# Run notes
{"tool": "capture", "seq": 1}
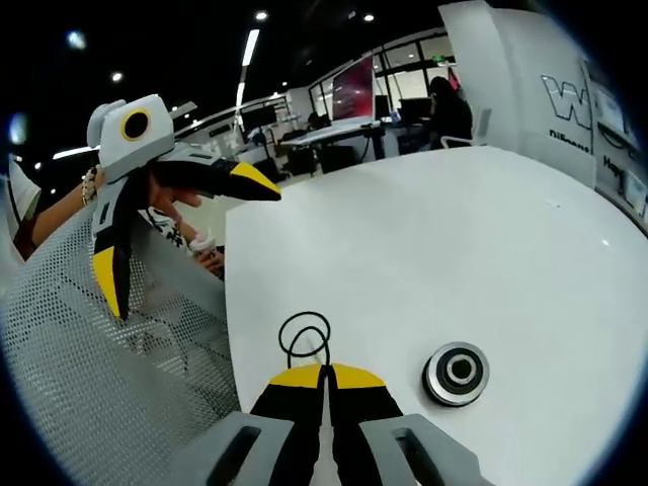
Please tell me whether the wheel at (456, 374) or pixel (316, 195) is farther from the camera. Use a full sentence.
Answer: In terms of distance to the camera, between the wheel at (456, 374) and pixel (316, 195) the larger belongs to pixel (316, 195).
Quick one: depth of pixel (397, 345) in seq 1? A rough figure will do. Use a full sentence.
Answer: Pixel (397, 345) in seq 1 is at a depth of 14 cm.
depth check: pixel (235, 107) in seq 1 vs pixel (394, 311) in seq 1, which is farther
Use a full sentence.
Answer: Comparing how far pixel (235, 107) in seq 1 and pixel (394, 311) in seq 1 are from the camera, the farther is pixel (235, 107) in seq 1.
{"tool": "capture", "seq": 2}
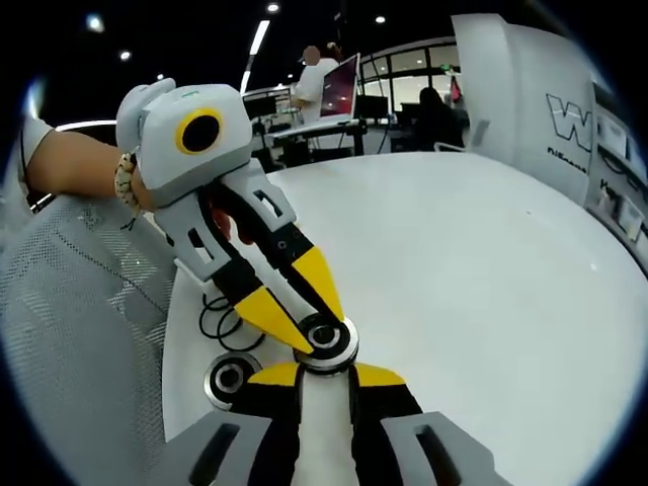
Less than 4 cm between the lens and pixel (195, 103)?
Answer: no
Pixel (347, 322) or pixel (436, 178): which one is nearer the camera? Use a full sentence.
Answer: Of pixel (436, 178) and pixel (347, 322), the one nearer the lens is pixel (347, 322).
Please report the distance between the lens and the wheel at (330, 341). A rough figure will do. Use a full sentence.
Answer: The camera sees the wheel at (330, 341) at a depth of 12 cm.
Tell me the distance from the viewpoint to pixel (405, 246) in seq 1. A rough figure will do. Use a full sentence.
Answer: The estimated depth of pixel (405, 246) in seq 1 from the camera is 23 cm.
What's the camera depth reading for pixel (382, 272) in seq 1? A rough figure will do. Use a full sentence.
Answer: The z-distance from the camera to pixel (382, 272) in seq 1 is 20 cm.
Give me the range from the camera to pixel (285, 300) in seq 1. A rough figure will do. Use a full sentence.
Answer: In camera coordinates, pixel (285, 300) in seq 1 has a depth of 20 cm.
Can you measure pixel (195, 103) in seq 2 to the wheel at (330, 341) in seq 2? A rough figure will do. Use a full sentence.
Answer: The Euclidean distance from pixel (195, 103) in seq 2 to the wheel at (330, 341) in seq 2 measures 15 cm.
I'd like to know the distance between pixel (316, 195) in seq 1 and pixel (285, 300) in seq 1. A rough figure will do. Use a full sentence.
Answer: The distance separating pixel (316, 195) in seq 1 and pixel (285, 300) in seq 1 is roughly 27 cm.
